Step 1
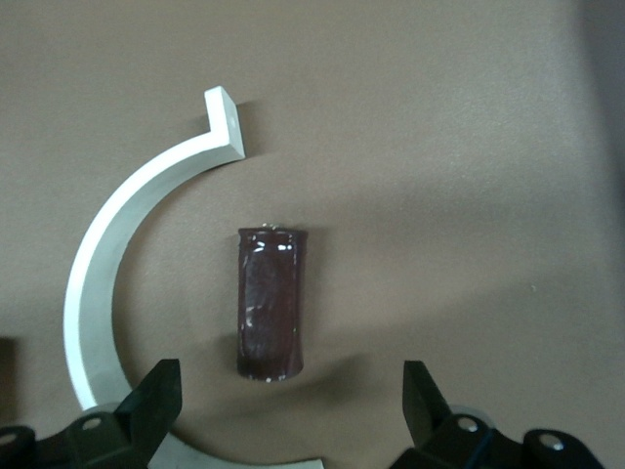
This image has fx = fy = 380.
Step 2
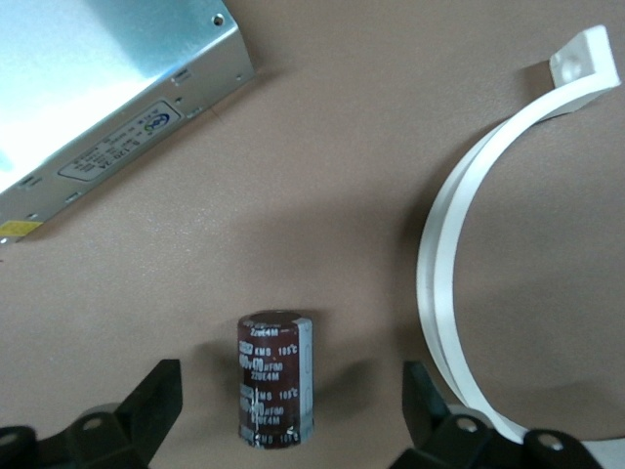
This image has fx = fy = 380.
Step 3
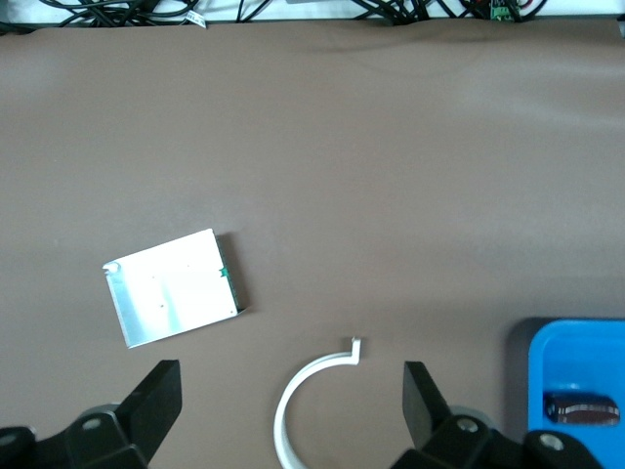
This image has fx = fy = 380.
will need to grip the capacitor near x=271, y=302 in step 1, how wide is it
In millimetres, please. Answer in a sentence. The capacitor near x=271, y=302 in step 1 measures 26 mm across.
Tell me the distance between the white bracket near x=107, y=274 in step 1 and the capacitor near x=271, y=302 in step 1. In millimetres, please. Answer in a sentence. A straight line from the white bracket near x=107, y=274 in step 1 to the capacitor near x=271, y=302 in step 1 would be 77 mm long.
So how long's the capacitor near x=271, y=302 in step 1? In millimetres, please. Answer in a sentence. The maximum extent of the capacitor near x=271, y=302 in step 1 is roughly 64 mm.
